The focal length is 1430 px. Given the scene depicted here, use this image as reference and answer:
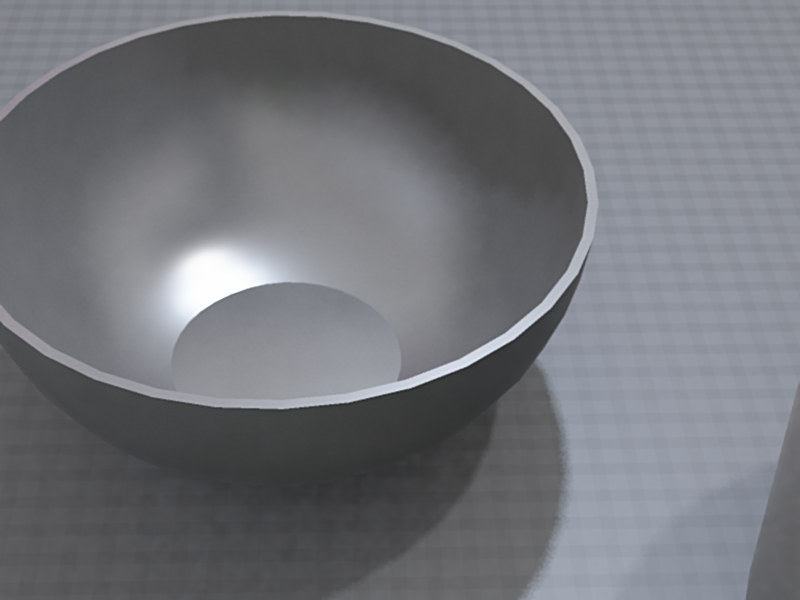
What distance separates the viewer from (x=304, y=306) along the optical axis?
48.9 cm

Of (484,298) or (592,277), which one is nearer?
(484,298)

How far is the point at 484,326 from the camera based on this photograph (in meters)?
0.46

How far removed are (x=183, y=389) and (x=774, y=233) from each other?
22.6 cm

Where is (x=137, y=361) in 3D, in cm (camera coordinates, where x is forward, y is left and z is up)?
(46.3, 8.5, -2.0)

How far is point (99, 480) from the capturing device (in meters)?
0.43

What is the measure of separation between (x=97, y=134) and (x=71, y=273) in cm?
4.9

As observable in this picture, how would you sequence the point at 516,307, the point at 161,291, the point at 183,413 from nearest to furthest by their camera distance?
1. the point at 183,413
2. the point at 516,307
3. the point at 161,291

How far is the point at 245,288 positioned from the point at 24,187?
84 millimetres

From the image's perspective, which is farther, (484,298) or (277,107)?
(277,107)

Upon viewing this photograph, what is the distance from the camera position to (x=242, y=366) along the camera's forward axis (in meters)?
0.47

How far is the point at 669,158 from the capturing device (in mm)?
564

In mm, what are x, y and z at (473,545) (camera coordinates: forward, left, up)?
(420, -22, -72)

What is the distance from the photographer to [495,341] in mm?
371

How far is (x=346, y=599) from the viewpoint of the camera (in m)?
0.41

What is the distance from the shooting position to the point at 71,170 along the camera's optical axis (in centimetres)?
47.2

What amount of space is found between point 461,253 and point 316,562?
0.406 ft

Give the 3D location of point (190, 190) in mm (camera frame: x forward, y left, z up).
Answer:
(500, 73, 38)

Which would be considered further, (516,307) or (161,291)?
(161,291)

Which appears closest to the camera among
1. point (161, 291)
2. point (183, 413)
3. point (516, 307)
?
point (183, 413)

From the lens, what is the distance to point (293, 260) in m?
0.50

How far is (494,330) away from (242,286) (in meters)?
0.09

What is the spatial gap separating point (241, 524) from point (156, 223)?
121mm
